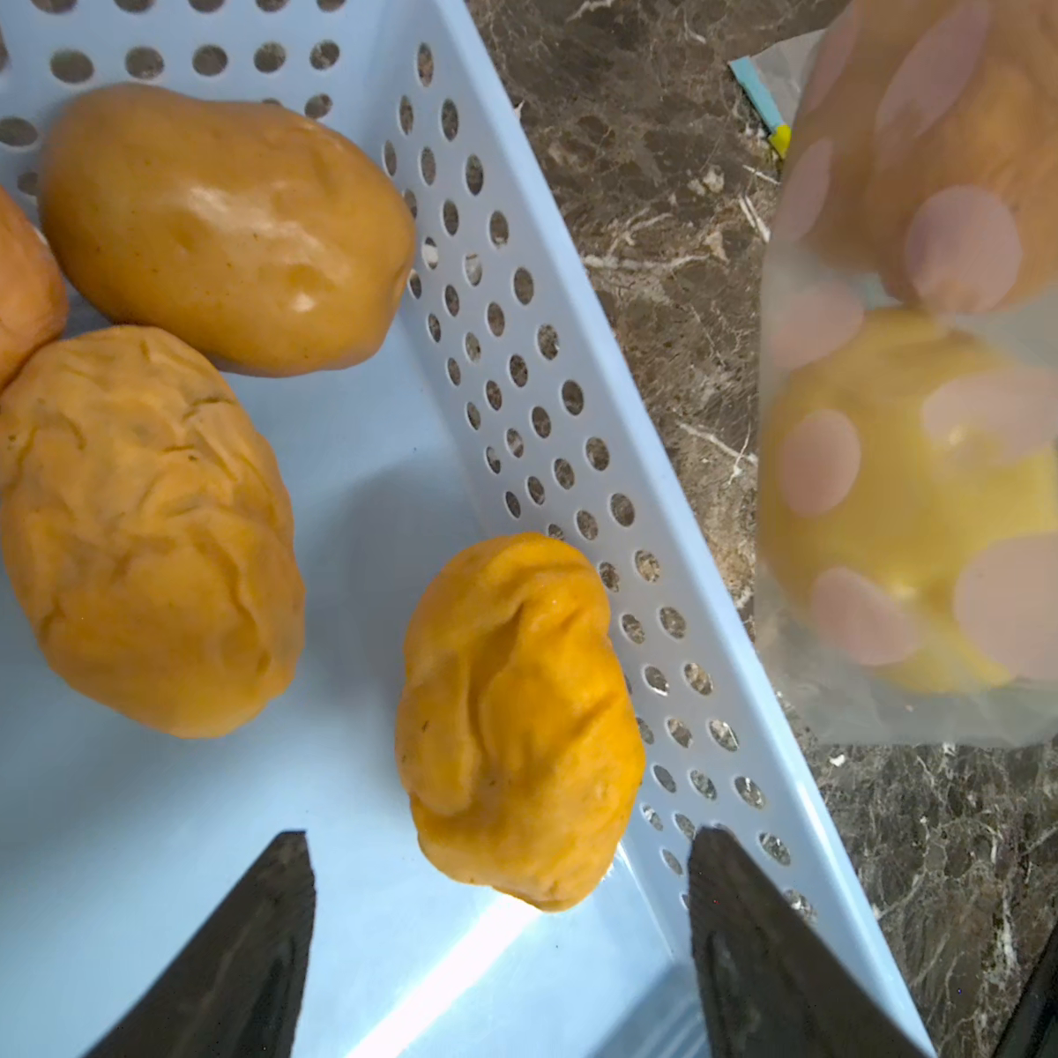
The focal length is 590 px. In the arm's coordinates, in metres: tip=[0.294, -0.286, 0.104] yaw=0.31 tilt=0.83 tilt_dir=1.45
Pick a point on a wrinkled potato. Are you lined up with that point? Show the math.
Wrinkled potato: at (517, 723)
Going straight down, the gripper lands at: (402, 805)
Gap right in the image: about 0.019 m
Gap up in the image: about 0.019 m
Image right, in the arm's axes = (cos(yaw), sin(yaw)) = (cos(0.31), sin(0.31)) = (0.952, 0.305)
Image up, in the arm's axes = (-sin(yaw), cos(yaw)) = (-0.305, 0.952)
Move = gap right * image right + gap up * image up = 0.019 * (0.952, 0.305) + 0.019 * (-0.305, 0.952) = (0.012, 0.024) m
Goal = tip + move = (0.294, -0.286) + (0.012, 0.024) = (0.306, -0.262) m
Length of the move = sqrt(0.012^2 + 0.024^2) = 0.027 m
Lined up (within 0.02 m)? 0.027 >= 0.02, so no
